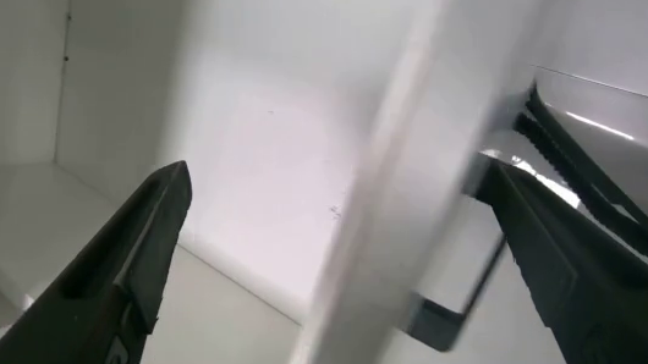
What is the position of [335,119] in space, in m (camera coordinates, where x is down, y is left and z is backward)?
(-0.045, -0.007, -0.294)

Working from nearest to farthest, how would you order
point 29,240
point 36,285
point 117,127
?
point 36,285 → point 29,240 → point 117,127

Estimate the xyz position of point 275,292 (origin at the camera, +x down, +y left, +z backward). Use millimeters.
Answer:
(93, 42, -339)

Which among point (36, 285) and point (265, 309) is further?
point (265, 309)

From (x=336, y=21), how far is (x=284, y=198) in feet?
0.448

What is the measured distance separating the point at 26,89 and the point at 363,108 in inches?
13.39

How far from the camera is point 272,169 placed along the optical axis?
0.327 metres

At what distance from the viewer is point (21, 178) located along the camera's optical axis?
0.395 m

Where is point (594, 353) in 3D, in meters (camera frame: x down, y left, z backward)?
(0.035, -0.054, -0.083)

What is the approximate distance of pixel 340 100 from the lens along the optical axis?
11.41 inches

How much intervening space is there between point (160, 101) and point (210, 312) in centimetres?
19.2

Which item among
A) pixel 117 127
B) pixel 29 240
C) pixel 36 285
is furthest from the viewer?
pixel 117 127

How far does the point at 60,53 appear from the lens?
401 mm

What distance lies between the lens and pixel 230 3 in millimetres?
317

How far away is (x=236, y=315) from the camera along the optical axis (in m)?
0.322

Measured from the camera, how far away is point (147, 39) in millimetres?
359

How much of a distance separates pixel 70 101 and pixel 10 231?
0.155 metres

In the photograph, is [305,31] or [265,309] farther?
[265,309]

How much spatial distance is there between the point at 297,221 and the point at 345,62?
0.409ft

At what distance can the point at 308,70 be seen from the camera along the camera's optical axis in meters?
0.298

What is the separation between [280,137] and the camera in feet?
1.048

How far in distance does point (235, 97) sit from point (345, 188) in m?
0.120
